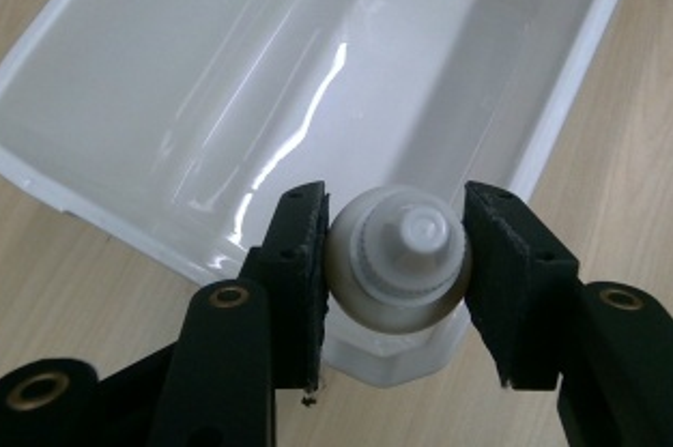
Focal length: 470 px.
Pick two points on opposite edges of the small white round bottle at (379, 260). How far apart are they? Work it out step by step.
Actual size ≈ 2.6 cm
Edge pixels: (327, 260), (465, 260)
Size in pixels = 465 − 327 = 138 px
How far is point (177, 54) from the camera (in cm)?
24.9
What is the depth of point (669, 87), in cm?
28.7
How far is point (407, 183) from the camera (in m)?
0.277
